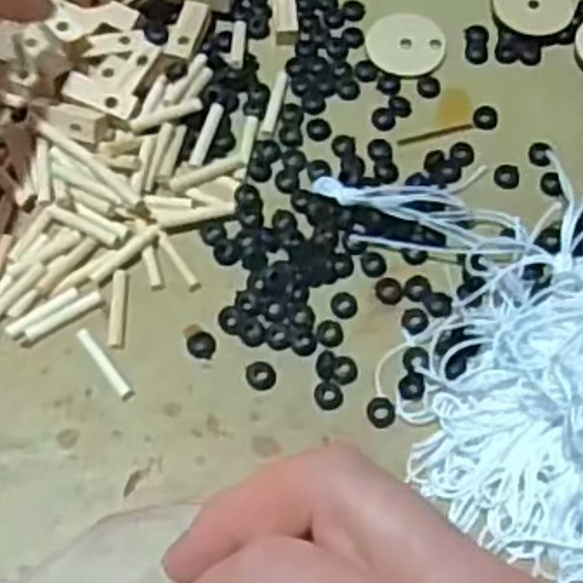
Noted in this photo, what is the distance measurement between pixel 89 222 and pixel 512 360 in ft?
0.544

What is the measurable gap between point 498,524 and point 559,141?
6.24 inches

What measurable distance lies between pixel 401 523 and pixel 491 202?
0.652ft

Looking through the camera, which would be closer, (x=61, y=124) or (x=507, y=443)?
(x=507, y=443)

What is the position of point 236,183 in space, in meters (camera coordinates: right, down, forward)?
(-0.022, -0.043, 0.380)

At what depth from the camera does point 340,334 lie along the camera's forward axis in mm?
358

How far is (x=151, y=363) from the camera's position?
353mm

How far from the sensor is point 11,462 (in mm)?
339

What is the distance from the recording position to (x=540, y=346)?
32.4 cm

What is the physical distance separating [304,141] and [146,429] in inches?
5.27

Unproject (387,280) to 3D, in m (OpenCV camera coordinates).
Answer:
(0.037, -0.004, 0.368)

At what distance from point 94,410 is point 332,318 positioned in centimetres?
9.2

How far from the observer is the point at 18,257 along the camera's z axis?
36.7 centimetres

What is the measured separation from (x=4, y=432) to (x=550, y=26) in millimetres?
277

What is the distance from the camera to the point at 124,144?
0.380 metres

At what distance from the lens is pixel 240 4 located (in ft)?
1.387

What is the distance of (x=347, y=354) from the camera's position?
35.6 centimetres

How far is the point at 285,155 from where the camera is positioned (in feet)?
1.283

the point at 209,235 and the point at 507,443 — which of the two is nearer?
the point at 507,443

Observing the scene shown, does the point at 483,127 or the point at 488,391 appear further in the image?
the point at 483,127

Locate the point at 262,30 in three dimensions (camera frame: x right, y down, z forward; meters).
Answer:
(-0.013, -0.114, 0.418)
